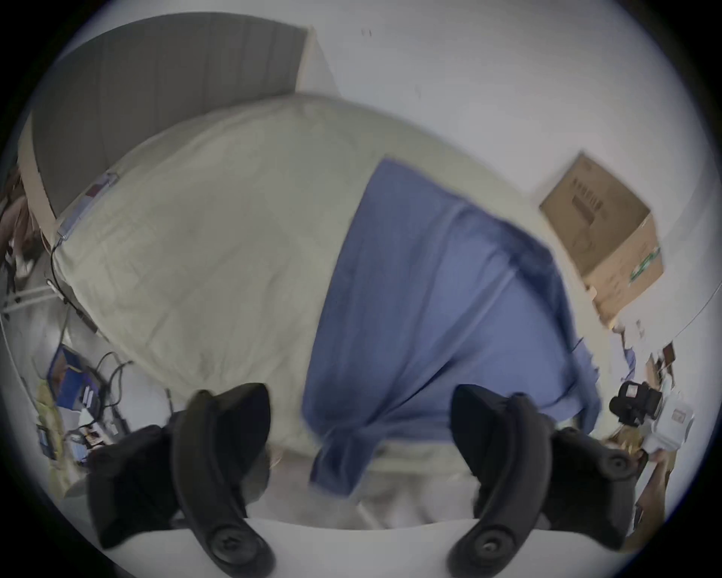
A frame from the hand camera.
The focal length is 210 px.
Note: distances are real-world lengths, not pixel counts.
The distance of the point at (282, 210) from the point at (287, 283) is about 10.0 centimetres.
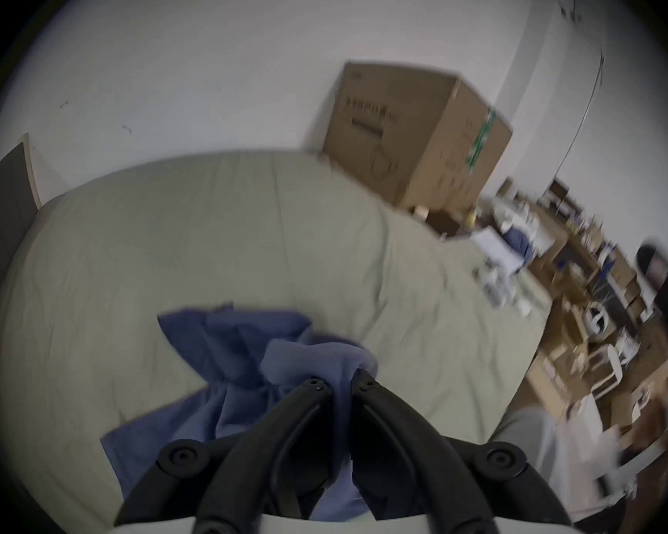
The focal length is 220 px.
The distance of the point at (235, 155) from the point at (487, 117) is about 95.7 centimetres.
